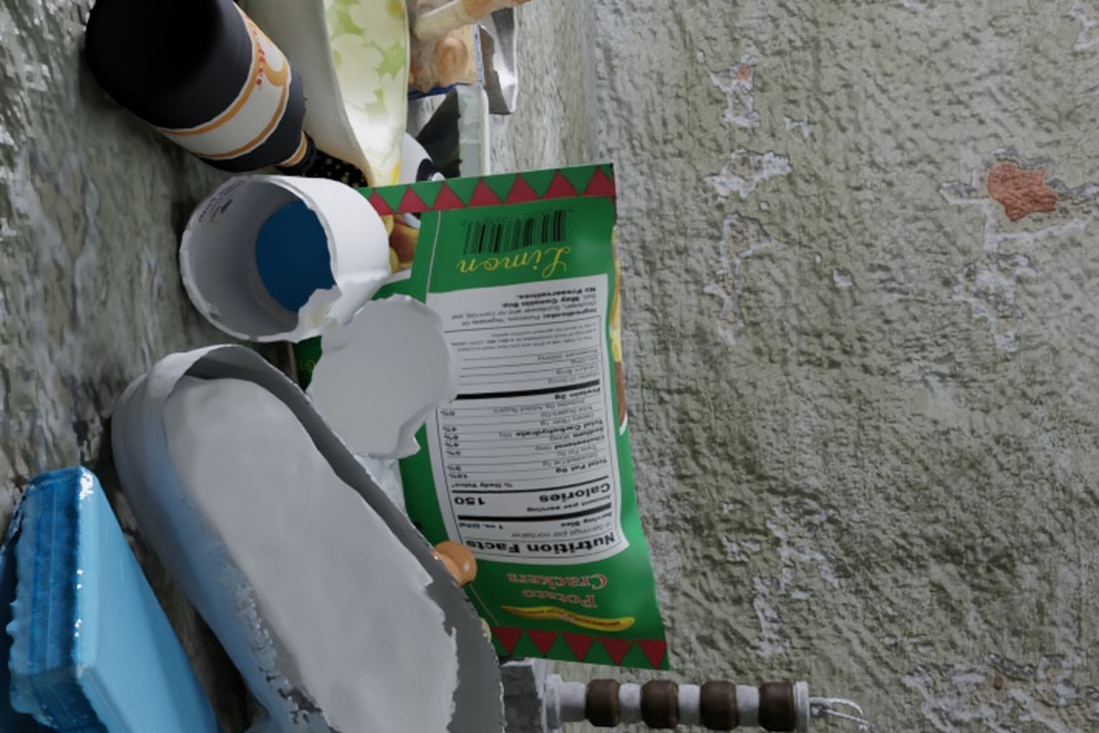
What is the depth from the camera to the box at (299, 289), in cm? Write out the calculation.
Edges: (217, 189), (450, 401)
Real span across the view: about 14.7 cm
Apparent span = sqrt((450 - 217)^2 + (401 - 189)^2) = 315 px
Focal length: about 1420 px
Distance = focal length * real span / apparent span = 1420 * 14.7 / 315 = 66.3 cm
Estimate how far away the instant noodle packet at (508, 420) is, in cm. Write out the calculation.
Edges: (498, 172), (556, 660)
Real span across the view: about 25.2 cm
Apparent span = sqrt((556 - 498)^2 + (660 - 172)^2) = 491 px
Distance = focal length * real span / apparent span = 1420 * 25.2 / 491 = 72.9 cm
